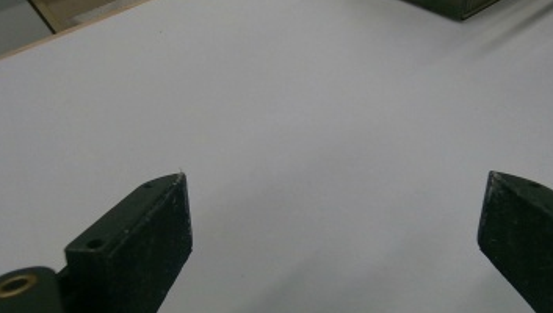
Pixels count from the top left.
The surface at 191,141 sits 20.4 cm from the camera.
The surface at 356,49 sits 23.4 cm from the camera.
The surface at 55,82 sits 28.7 cm from the camera.
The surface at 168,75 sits 25.8 cm from the camera.
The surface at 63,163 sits 21.4 cm from the camera.
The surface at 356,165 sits 16.7 cm from the camera.
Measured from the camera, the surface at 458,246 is 12.8 cm away.
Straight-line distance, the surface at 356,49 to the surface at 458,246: 15.3 cm.
